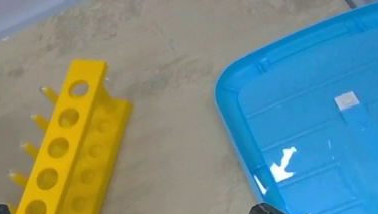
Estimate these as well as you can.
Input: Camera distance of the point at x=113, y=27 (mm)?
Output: roughly 579 mm
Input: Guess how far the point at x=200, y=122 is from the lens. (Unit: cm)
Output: roughly 48.7 cm
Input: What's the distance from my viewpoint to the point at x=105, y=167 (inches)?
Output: roughly 18.2 in
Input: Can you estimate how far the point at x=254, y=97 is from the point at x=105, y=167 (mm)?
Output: roughly 176 mm
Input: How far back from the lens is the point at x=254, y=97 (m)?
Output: roughly 0.482 m
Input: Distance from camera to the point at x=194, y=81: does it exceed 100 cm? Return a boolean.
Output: false
